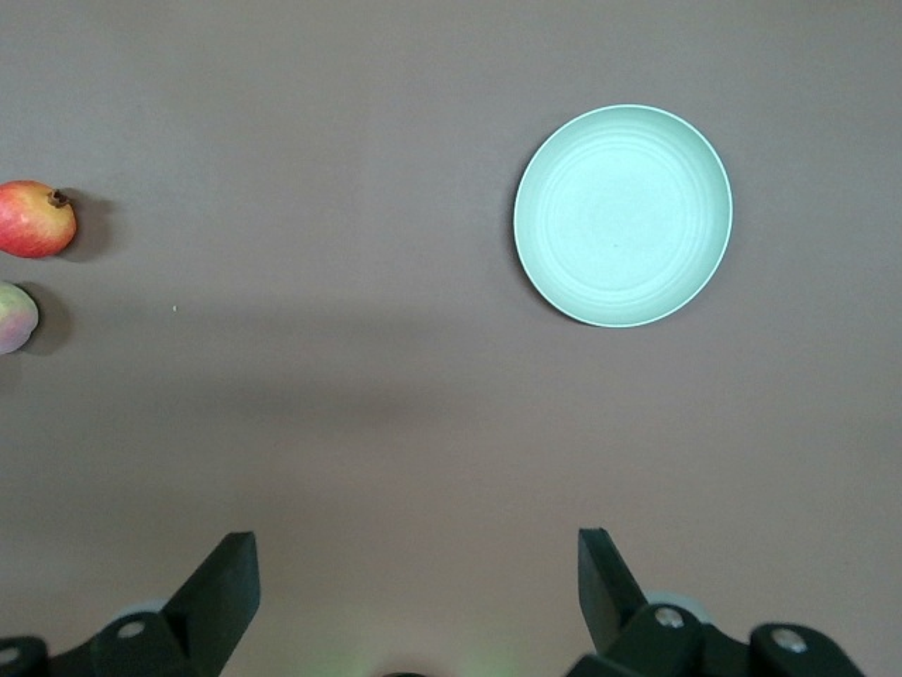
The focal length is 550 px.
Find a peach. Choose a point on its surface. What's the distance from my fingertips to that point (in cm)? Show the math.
Where the fingertips would meet: at (418, 539), depth ≈ 16.4 cm
Peach: at (14, 318), depth ≈ 55.8 cm
Forward = object depth - fingertip depth = 55.8 - 16.4 = 39.4 cm
Right of the fingertips ≈ -44.3 cm
Down from the fingertips ≈ -8.3 cm
Total distance = √(forward² + right² + down²) = √(39.4² + (-44.3)² + (-8.3)²) = 59.9 cm
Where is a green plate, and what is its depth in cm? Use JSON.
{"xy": [622, 215], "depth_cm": 57.8}
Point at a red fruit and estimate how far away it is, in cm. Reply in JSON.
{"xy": [33, 219], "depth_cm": 53.9}
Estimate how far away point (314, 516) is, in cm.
64.9
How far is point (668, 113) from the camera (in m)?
0.54
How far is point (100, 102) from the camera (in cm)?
57.2
